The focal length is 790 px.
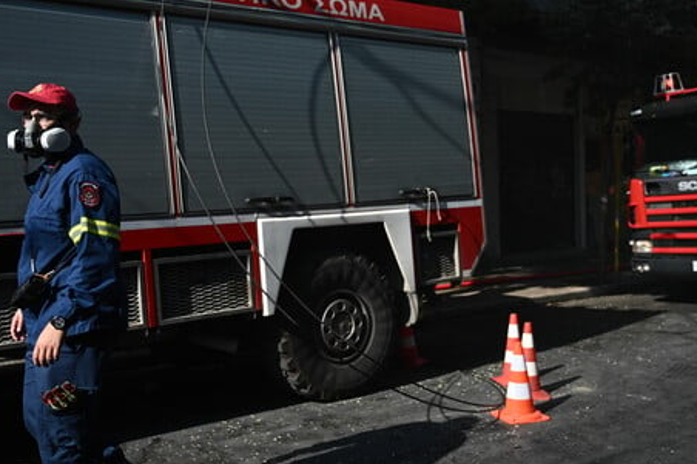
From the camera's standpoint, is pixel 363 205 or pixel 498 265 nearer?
pixel 363 205

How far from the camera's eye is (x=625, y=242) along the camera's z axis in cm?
1589

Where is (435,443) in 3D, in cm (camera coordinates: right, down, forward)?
(52, 127, 477)

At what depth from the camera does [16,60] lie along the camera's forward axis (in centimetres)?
438

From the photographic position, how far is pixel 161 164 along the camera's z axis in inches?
192

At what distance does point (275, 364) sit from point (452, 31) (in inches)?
123

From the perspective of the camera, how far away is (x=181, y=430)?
521cm

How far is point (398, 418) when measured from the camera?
209 inches

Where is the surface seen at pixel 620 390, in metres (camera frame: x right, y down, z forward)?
(2.02, 1.18, 5.91)

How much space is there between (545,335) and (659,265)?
246 centimetres

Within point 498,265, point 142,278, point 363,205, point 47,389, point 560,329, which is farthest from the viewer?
point 498,265

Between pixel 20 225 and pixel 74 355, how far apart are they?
152cm

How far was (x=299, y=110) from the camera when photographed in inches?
220

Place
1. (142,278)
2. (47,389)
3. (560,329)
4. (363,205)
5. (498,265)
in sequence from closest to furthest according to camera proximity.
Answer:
(47,389)
(142,278)
(363,205)
(560,329)
(498,265)

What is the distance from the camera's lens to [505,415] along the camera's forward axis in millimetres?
5176

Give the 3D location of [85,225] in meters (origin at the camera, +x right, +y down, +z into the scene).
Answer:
(-1.01, -0.02, 3.05)

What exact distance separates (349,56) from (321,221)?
1282 mm

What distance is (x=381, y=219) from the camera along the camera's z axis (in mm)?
5881

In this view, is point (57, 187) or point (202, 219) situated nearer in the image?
point (57, 187)

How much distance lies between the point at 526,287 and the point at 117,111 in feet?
28.6

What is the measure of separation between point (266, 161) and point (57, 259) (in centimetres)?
235

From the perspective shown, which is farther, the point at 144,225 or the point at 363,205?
the point at 363,205

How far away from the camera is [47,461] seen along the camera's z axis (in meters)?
3.13
